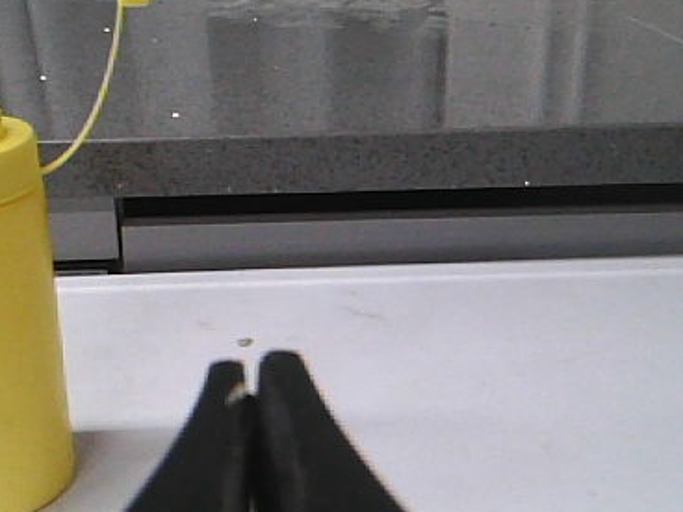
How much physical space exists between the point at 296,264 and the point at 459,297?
0.11 m

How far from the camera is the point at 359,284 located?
0.59 metres

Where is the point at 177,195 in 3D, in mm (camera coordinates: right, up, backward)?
(-103, 38, -569)

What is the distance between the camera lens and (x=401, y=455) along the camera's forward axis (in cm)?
43.9

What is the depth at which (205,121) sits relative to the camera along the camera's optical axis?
0.59m

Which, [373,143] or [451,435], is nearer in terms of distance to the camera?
[451,435]

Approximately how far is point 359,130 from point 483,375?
6.78 inches

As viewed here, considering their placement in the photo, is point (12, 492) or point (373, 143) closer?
point (12, 492)

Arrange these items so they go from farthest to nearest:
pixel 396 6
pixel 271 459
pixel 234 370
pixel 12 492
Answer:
pixel 396 6 > pixel 12 492 > pixel 234 370 > pixel 271 459

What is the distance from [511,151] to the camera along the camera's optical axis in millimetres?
579

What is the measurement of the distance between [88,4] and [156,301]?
21.77 inches

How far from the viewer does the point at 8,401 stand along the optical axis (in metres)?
0.34

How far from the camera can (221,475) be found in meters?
0.09

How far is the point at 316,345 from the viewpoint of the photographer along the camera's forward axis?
1.708ft

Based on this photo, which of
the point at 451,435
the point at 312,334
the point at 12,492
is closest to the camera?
the point at 12,492

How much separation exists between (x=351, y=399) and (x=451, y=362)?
0.06 m

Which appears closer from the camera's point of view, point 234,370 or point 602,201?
point 234,370

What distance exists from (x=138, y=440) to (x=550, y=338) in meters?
0.24

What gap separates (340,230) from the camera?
0.61 m

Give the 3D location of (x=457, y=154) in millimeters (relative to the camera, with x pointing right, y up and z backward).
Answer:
(72, 63, -577)

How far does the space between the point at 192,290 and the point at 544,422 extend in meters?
0.23

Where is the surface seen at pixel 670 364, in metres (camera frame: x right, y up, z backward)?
(0.172, -0.056, -0.511)

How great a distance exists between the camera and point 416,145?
0.57 meters
